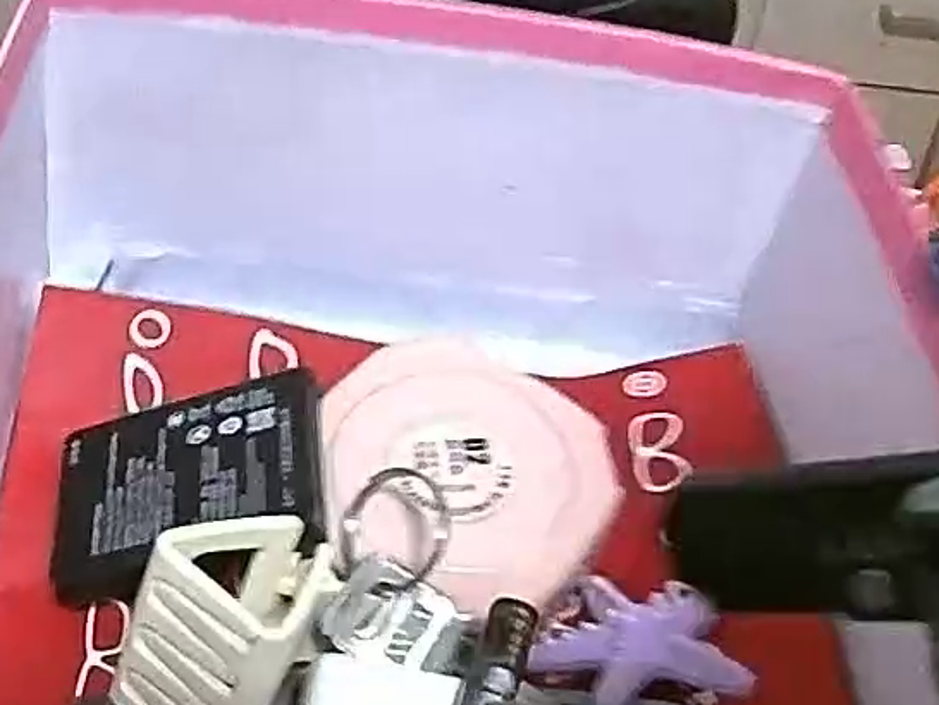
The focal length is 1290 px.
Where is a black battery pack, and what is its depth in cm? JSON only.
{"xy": [193, 478], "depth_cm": 28.6}
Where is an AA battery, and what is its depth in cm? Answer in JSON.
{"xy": [501, 652], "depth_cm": 25.4}
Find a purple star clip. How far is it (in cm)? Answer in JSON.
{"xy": [640, 652], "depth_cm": 26.5}
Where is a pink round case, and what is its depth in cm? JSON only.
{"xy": [477, 451], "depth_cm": 29.4}
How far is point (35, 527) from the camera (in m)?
0.301
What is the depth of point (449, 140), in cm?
31.6
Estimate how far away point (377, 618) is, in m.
0.260
